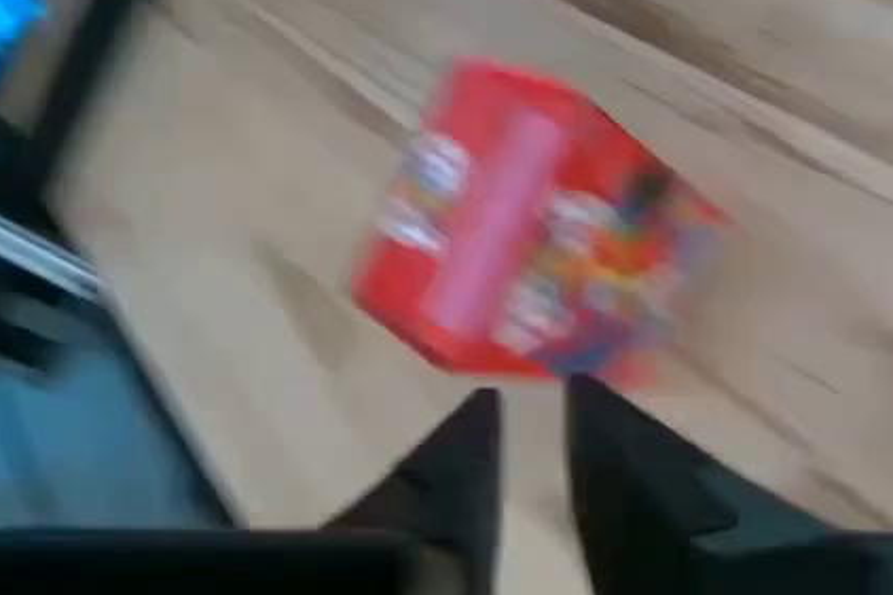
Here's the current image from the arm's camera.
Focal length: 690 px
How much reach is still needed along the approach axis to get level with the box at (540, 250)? 0.067m.
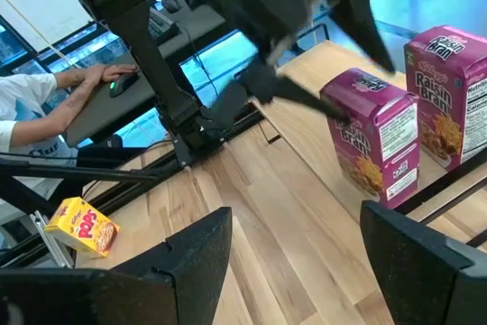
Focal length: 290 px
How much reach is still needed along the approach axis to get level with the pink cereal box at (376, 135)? 0.118m.
